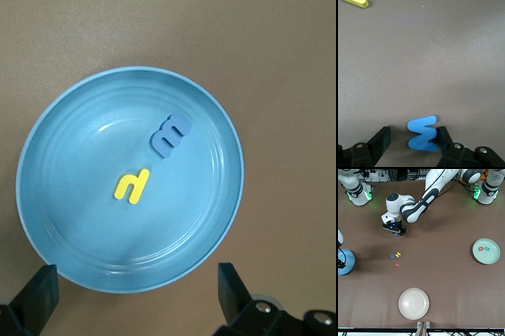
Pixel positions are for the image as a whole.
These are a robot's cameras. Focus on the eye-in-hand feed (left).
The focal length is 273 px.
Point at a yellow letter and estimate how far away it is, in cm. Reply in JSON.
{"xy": [136, 184], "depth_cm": 24.1}
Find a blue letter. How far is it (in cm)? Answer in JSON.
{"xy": [169, 134], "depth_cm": 24.3}
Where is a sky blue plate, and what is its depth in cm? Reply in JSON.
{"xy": [36, 209], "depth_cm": 21.6}
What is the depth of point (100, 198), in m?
0.242
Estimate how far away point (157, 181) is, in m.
0.255
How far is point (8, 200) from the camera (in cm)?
22.3
